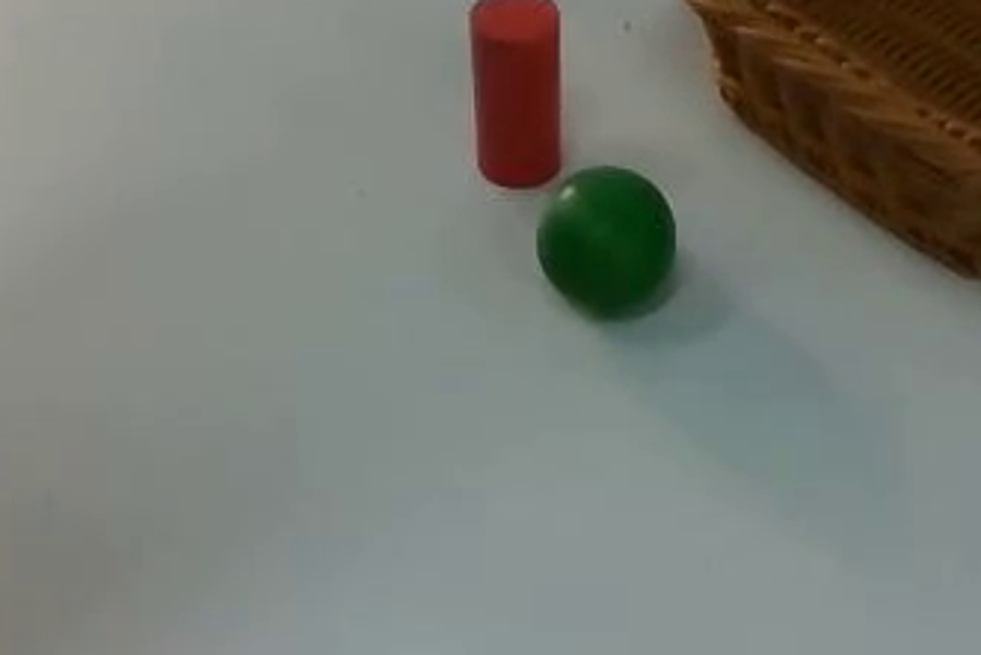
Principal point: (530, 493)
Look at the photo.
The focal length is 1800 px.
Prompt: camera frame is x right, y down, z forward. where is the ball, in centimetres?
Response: (2.4, -7.9, 54.5)

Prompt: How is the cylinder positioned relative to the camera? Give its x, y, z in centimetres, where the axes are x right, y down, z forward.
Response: (-0.6, -14.9, 57.5)

